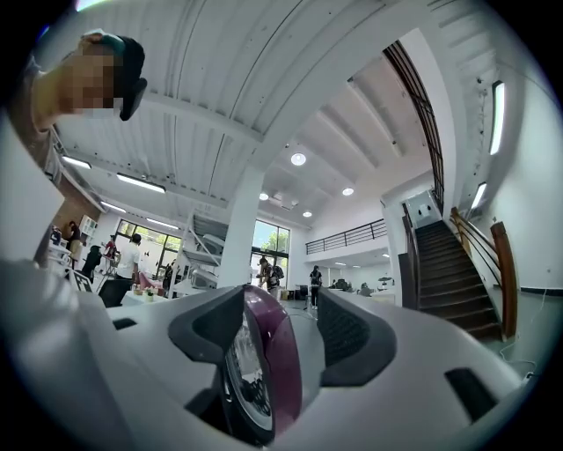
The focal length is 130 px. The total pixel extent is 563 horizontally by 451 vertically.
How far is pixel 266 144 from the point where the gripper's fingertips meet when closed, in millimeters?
1659

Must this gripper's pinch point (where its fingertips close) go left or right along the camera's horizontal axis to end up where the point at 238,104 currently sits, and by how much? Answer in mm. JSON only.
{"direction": "left", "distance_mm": 467}

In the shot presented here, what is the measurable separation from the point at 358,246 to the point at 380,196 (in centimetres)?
266.1

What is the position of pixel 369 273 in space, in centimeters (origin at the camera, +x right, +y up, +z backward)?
(467.2, -260.6, -600.2)

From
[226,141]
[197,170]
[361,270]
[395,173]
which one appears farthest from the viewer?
[361,270]

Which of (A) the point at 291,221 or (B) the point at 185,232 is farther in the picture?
(A) the point at 291,221

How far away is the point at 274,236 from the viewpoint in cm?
800.1

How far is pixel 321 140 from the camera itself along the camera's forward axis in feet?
15.98

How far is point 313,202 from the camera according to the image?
8145 millimetres

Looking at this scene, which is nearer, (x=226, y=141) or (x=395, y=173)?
(x=226, y=141)

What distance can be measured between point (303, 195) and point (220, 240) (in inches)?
265.65

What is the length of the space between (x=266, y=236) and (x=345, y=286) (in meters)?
4.94

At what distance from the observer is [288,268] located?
7.39 meters

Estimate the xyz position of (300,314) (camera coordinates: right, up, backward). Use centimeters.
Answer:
(61.7, -288.4, -372.0)

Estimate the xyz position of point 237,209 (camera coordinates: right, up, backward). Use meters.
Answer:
(-0.492, 0.165, -1.447)

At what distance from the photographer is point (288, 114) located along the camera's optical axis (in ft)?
3.68

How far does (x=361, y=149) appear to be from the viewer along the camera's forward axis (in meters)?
5.03

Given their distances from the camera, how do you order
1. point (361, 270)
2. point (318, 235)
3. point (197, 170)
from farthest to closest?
point (318, 235), point (361, 270), point (197, 170)

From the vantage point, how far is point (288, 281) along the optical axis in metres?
7.05

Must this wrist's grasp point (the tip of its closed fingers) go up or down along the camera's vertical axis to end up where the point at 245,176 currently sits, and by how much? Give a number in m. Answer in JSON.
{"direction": "up", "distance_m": 0.663}

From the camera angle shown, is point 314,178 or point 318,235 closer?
point 314,178

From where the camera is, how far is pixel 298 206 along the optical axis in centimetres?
824.0

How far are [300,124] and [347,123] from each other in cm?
478.9

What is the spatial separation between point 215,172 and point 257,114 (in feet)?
4.30

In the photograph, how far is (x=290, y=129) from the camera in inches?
47.70

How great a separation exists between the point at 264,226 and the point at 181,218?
4.71 meters

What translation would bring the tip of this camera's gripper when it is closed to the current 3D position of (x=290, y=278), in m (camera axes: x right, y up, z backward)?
(0.555, -3.022, -7.021)
